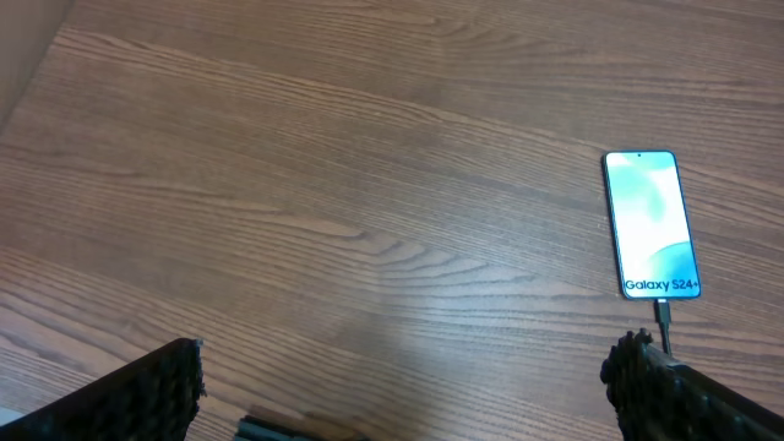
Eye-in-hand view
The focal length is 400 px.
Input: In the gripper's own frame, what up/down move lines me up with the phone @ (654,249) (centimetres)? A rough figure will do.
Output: 13 cm down.
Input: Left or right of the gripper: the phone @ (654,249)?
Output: Right.
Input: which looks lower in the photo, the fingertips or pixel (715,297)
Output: The fingertips.
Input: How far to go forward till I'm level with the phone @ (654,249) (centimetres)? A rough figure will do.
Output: Approx. 28 cm.
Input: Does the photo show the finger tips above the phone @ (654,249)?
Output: No.
